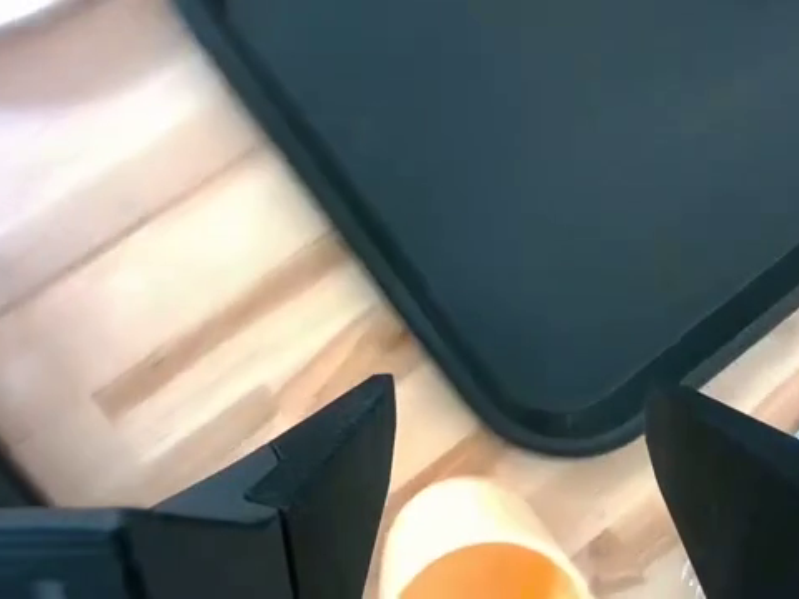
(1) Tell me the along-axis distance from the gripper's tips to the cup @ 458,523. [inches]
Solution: 3.5 in more.
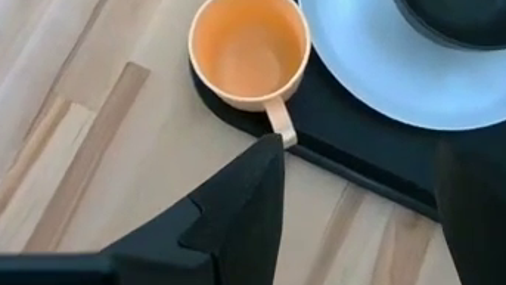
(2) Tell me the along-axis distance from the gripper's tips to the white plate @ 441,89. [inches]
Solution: 12.0 in more.
